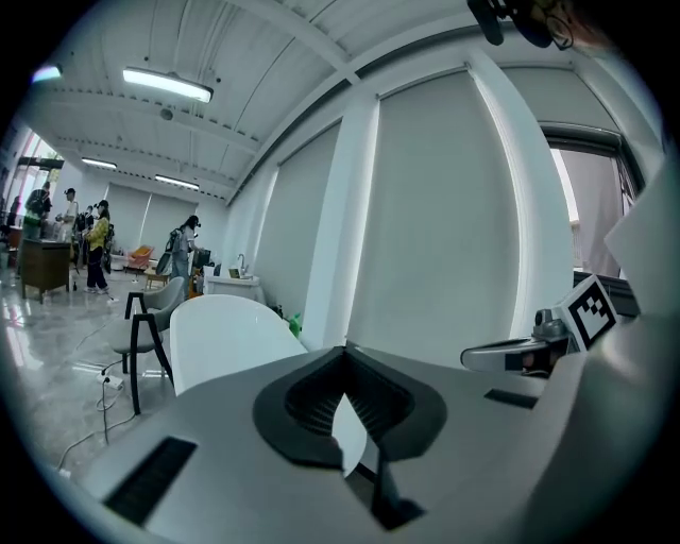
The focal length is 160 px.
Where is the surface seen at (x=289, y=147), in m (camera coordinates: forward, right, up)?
(1.805, -0.688, 1.654)

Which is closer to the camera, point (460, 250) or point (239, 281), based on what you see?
point (460, 250)

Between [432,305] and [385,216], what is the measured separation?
0.526 metres

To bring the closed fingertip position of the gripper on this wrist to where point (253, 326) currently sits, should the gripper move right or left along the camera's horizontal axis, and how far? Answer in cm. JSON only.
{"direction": "left", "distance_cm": 65.7}

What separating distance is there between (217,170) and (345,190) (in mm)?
3859

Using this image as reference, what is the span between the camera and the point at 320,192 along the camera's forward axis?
1.309 m

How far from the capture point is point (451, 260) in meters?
0.603

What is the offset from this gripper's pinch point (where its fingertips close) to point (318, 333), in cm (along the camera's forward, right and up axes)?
(72.6, -13.0, -29.5)

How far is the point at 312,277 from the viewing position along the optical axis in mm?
921

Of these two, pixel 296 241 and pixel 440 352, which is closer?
pixel 440 352

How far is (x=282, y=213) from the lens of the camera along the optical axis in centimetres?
174.8

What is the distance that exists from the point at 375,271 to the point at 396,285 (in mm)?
142

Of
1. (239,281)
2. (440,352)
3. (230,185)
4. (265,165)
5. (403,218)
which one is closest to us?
(440,352)

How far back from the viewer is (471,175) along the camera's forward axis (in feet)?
1.827

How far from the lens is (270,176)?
214.2 cm

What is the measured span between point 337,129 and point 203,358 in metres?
2.249

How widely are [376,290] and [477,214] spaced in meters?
0.597

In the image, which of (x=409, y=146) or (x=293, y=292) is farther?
(x=293, y=292)

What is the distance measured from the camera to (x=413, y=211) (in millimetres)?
742

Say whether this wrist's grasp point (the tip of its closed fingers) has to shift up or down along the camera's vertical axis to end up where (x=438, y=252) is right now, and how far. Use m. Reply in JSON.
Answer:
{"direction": "up", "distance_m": 0.129}

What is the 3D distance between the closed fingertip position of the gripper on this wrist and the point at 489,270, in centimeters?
69.1

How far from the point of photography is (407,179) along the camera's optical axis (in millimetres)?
780

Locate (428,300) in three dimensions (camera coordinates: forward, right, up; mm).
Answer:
(644, 385, -135)

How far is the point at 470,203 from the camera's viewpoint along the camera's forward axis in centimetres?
56.2

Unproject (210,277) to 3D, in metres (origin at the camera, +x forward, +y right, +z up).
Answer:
(1.140, -1.094, -0.072)

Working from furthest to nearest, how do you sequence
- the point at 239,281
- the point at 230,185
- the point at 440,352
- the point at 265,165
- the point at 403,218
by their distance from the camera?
the point at 230,185
the point at 265,165
the point at 239,281
the point at 403,218
the point at 440,352

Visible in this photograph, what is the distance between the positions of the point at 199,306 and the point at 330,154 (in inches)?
64.50
